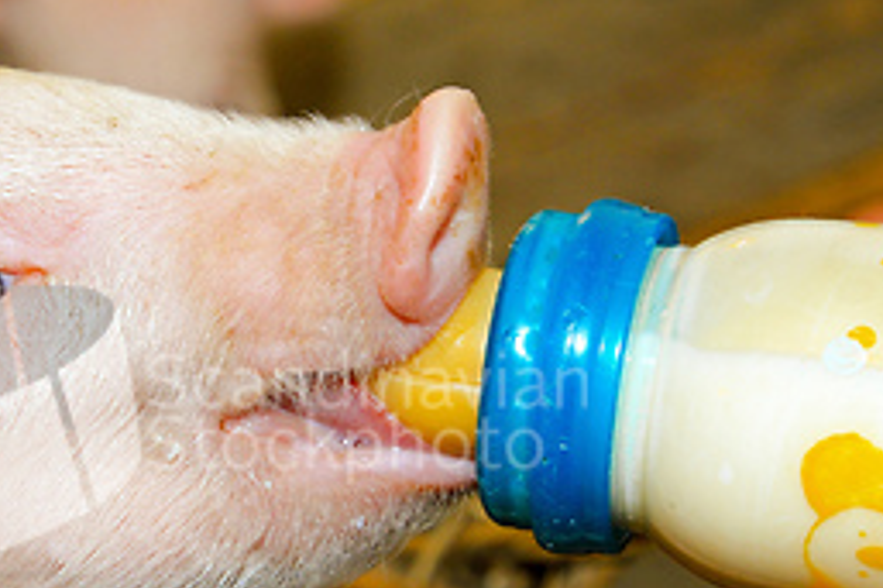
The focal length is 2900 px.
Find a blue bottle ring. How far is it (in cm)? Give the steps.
Position in the image: (561, 373)
Edges: (537, 541), (592, 204)
Apparent span = sqrt((592 - 537)^2 + (541 - 204)^2) = 341 px
Actual span: about 4.2 cm
Depth = focal length * actual span / apparent span = 2900 * 4.2 / 341 = 35.7 cm
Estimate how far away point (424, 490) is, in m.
0.38
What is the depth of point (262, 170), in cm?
38.6
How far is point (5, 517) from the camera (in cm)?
38.3
